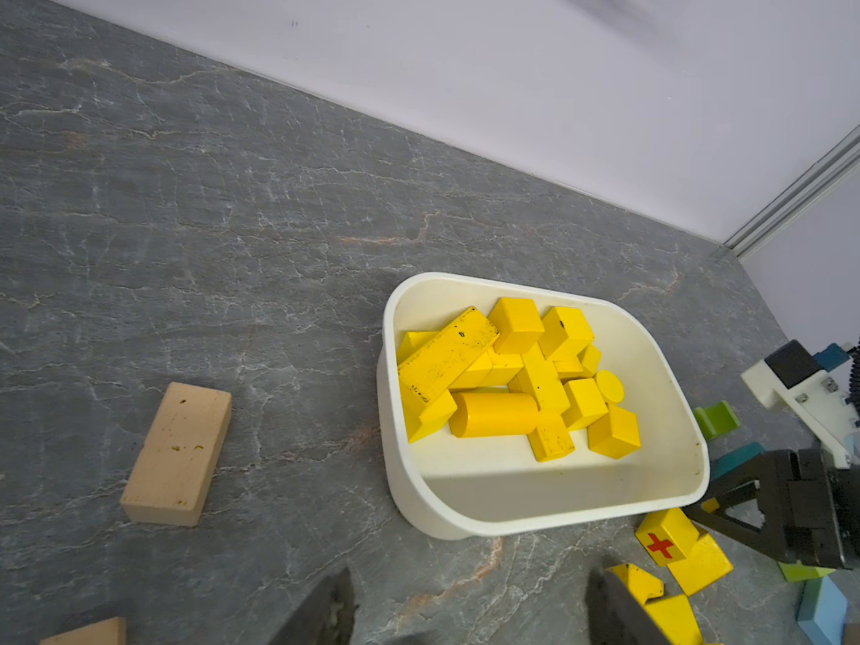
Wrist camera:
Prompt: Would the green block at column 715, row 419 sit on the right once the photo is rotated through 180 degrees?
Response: No.

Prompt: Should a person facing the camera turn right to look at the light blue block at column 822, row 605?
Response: No.

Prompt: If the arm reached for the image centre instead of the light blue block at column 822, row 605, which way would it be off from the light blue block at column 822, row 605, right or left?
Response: Left.

